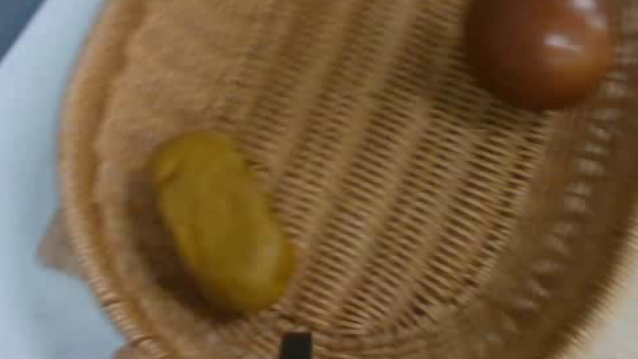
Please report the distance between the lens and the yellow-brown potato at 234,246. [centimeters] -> ~36.1 centimeters.
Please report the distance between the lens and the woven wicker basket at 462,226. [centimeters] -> ~41.4 centimeters.
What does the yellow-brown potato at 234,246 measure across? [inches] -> ~1.8 inches.
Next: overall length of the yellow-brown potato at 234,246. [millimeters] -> ~90 millimeters.
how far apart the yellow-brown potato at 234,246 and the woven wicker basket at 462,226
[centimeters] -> ~12.3 centimeters.
